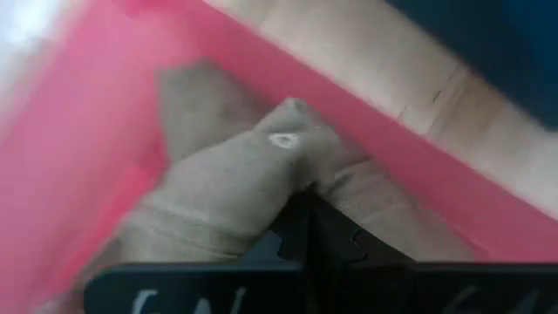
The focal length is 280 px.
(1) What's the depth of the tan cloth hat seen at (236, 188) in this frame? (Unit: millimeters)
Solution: about 97 mm
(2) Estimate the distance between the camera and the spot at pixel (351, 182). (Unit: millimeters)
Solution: about 122 mm
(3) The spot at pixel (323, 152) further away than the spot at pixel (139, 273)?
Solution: yep
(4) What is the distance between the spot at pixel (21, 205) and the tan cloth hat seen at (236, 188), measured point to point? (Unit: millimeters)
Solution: about 147 mm
